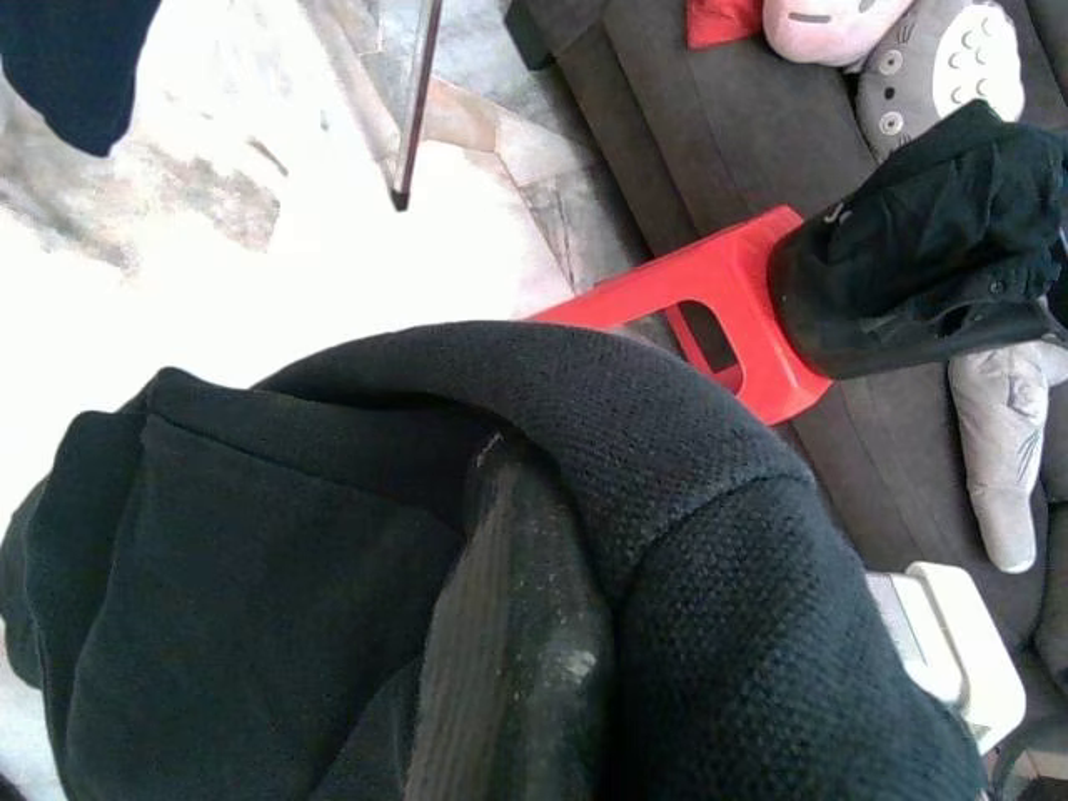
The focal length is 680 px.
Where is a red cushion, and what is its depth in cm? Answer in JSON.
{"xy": [731, 24], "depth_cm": 99.6}
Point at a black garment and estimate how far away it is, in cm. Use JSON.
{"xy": [931, 266], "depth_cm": 71.0}
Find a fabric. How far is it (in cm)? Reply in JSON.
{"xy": [810, 32], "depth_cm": 95.7}
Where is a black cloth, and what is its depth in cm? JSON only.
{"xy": [224, 566], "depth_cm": 12.3}
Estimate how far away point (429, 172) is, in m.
1.09
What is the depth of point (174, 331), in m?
0.80
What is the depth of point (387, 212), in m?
1.03
